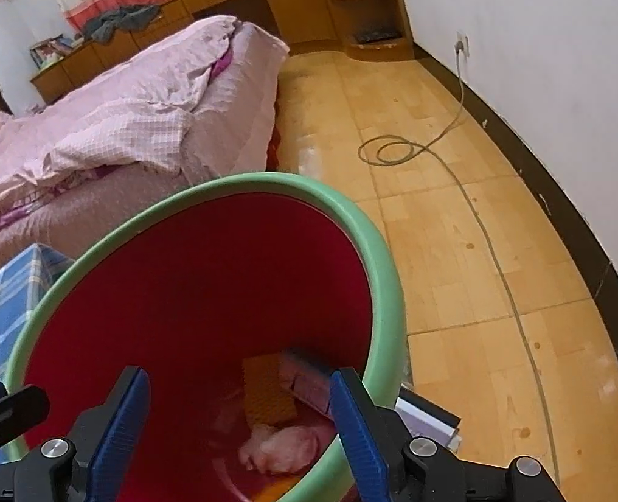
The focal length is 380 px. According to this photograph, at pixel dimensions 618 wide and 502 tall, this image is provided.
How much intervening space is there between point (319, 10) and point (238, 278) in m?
2.62

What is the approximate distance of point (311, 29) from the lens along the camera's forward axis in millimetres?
2424

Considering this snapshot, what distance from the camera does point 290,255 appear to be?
10.82 inches

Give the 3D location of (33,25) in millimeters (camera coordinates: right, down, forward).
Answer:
(-2528, -2314, 2444)

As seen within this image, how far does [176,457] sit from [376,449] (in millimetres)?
299

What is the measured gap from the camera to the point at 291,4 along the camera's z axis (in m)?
2.31

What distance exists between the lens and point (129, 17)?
2334 millimetres

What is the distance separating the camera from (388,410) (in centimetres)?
9.5

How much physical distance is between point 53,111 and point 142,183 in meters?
1.59

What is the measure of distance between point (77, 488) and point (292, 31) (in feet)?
9.70

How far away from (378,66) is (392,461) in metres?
2.32

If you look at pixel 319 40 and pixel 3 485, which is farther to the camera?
pixel 319 40

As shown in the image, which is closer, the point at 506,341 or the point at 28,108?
the point at 506,341

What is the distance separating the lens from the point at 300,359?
14.63 inches

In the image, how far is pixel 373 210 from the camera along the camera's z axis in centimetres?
112.3

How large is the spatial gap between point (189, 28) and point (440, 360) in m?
1.98

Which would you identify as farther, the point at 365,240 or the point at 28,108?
the point at 28,108

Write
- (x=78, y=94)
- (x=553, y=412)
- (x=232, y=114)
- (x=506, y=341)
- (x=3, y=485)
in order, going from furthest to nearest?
(x=78, y=94) → (x=232, y=114) → (x=506, y=341) → (x=553, y=412) → (x=3, y=485)

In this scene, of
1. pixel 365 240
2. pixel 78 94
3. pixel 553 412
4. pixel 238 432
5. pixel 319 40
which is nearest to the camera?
pixel 365 240

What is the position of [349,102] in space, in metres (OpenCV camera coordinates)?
(0.217, -0.723, 1.741)

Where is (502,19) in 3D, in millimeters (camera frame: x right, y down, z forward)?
(596, -673, 841)

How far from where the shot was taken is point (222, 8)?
2426mm

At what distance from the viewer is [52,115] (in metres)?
1.54
